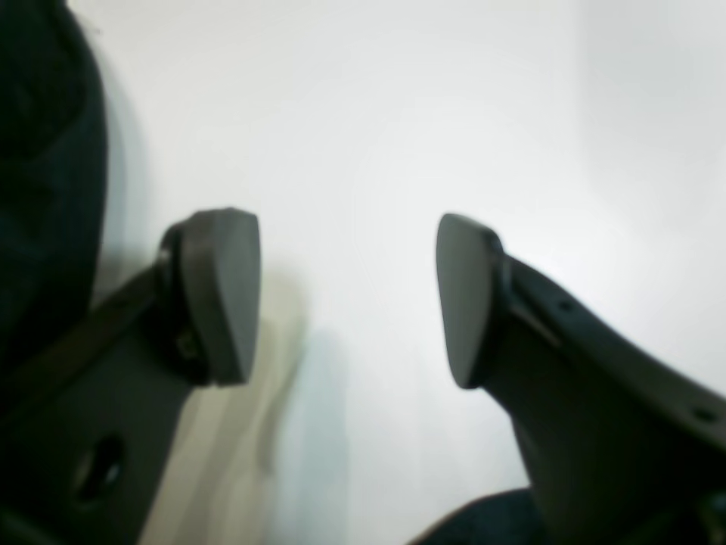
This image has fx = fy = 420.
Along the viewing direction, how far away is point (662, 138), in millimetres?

around 228 mm

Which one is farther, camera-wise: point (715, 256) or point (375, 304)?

point (715, 256)

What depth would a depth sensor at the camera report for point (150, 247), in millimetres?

around 146 mm

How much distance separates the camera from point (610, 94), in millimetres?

around 224 mm

